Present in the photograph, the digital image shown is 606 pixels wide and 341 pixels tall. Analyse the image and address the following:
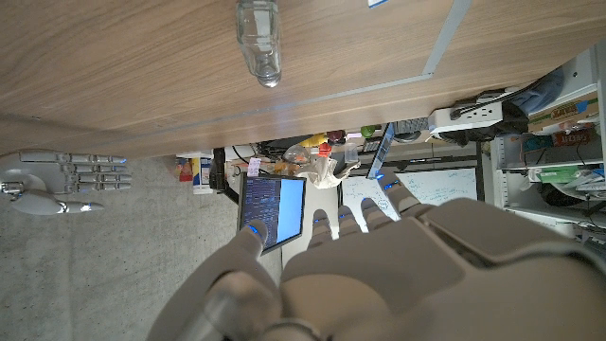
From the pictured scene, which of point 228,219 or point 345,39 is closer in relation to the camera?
point 345,39

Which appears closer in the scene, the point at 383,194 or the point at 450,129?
the point at 450,129

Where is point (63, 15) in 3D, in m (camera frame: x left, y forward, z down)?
(0.232, 0.203, -0.147)

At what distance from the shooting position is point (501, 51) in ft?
0.997

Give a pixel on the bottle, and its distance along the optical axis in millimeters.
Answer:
(258, 38), 197 millimeters

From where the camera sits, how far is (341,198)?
2200mm

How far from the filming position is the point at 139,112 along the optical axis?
0.442 m

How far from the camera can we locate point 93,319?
0.892 metres

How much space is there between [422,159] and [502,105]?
0.789 meters

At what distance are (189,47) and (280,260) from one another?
266.7 cm

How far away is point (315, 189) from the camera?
252.2 cm

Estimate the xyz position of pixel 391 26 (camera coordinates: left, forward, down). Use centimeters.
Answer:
(-10.1, 24.2, -16.3)

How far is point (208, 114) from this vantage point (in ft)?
1.560

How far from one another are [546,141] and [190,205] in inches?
102.97

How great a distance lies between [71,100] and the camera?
37.2cm

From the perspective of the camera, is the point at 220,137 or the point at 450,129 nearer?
the point at 450,129

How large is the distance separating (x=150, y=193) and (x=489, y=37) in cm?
141.7

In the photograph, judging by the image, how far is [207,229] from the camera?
1546 millimetres
